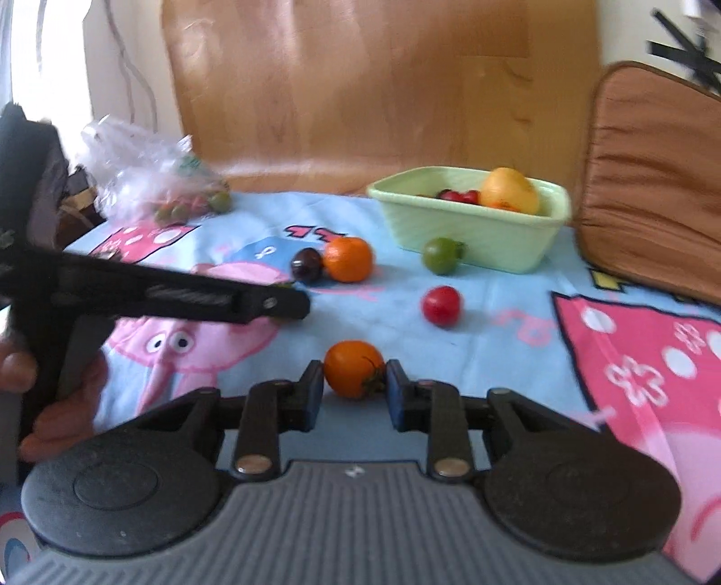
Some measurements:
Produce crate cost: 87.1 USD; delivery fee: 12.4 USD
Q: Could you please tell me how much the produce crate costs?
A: The produce crate costs 87.1 USD.
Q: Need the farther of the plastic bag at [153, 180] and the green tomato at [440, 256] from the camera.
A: plastic bag
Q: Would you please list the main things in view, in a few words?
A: Small tomatoes, container, plastic bag, patterned cloth, brown cushion, grippers, hand
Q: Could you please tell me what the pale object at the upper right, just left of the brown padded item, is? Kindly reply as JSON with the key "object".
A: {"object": "light green plastic container"}
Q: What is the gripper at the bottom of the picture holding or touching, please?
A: A small round orange tomato
